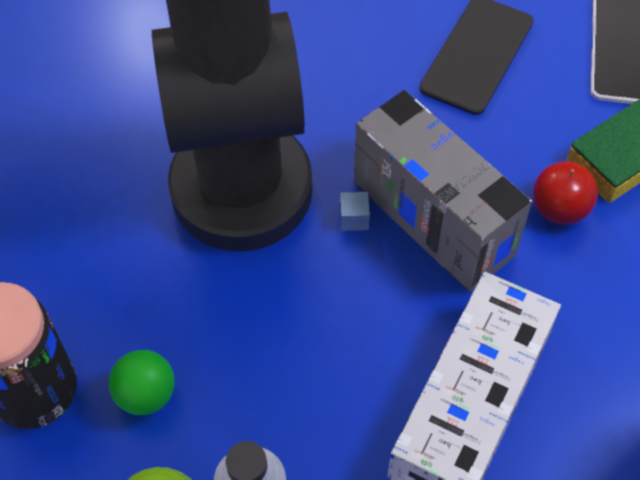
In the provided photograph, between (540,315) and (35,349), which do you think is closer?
(35,349)

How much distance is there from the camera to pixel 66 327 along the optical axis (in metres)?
1.01

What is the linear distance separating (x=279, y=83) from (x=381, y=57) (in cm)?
30.9

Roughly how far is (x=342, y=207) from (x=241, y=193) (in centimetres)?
10.0

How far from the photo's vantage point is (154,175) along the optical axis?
3.606ft

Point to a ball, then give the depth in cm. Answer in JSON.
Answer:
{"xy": [141, 382], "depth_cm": 92.4}

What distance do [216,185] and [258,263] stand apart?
89 millimetres

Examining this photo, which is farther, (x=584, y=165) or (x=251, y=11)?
(x=584, y=165)

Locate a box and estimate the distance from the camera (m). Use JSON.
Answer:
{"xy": [439, 189], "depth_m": 0.969}

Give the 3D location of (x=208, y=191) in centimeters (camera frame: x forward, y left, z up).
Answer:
(103.0, 10.5, 4.6)

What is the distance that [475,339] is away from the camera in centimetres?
92.7

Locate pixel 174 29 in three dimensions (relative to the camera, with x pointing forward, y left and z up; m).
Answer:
(0.866, 0.116, 0.167)

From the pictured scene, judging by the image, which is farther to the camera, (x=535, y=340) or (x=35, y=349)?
(x=535, y=340)

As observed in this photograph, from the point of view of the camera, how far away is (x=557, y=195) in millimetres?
1024

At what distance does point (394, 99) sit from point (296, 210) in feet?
0.46

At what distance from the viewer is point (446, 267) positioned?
1036 mm

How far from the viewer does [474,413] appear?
0.89 m

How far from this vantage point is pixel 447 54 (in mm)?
1167

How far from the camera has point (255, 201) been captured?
103.4 cm
